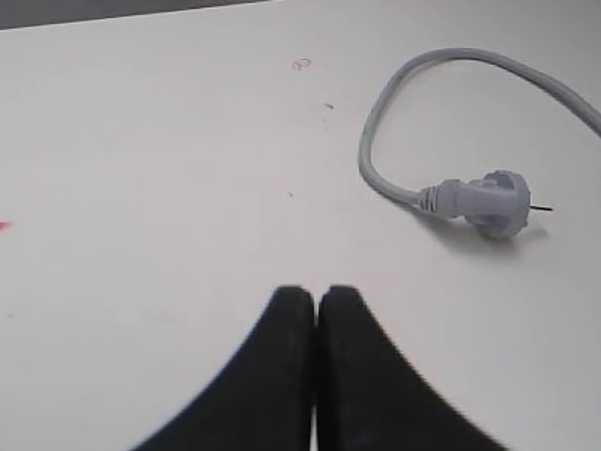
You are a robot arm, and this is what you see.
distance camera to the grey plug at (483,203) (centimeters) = 35.9
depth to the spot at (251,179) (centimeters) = 45.1
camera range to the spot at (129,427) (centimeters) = 32.1
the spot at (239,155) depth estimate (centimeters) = 47.1
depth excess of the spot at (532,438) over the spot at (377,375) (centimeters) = 21.4
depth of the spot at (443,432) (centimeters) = 7.6
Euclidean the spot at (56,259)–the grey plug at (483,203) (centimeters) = 22.9
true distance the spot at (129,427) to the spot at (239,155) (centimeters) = 20.1
